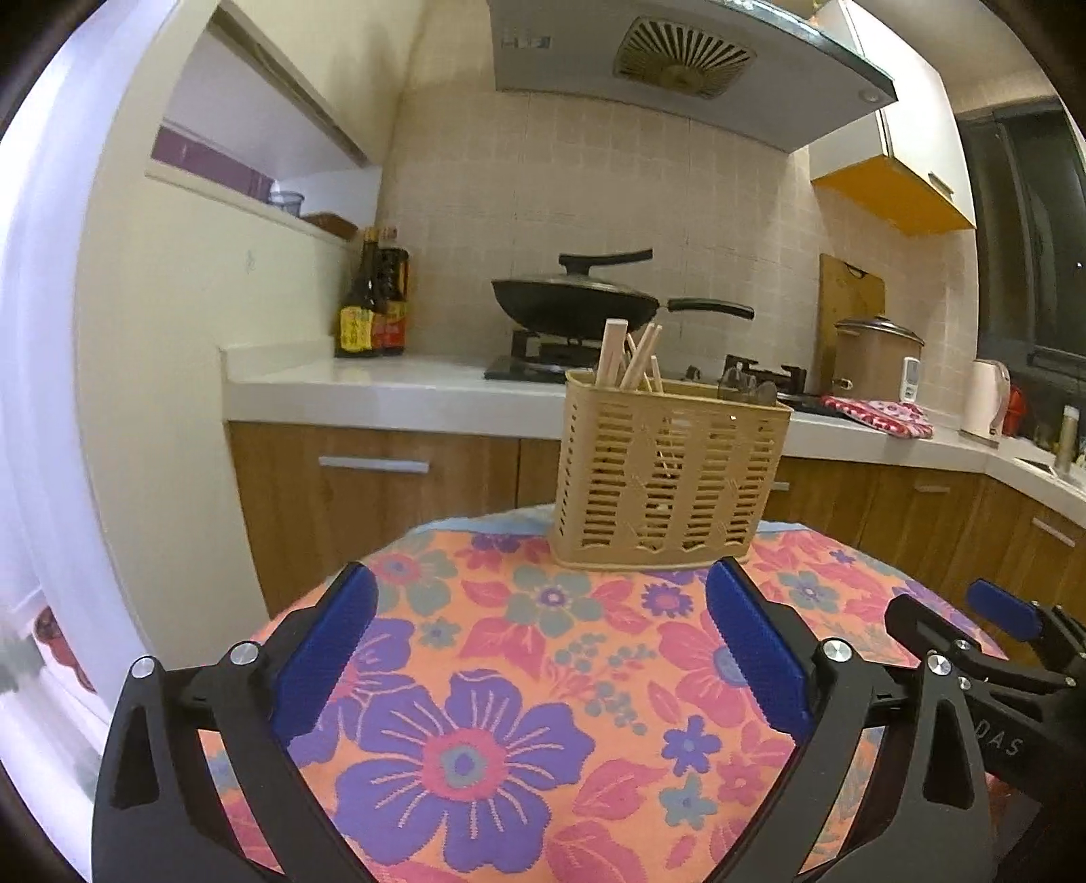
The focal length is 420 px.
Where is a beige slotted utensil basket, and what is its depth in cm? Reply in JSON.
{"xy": [668, 476], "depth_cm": 30.4}
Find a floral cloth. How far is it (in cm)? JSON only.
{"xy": [516, 680], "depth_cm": 20.7}
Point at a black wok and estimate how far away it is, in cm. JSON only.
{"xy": [576, 299], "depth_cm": 62.7}
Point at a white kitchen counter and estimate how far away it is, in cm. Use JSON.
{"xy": [381, 388], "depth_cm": 43.8}
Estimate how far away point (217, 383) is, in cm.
41.0
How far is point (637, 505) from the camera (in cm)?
30.9
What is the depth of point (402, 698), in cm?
18.1
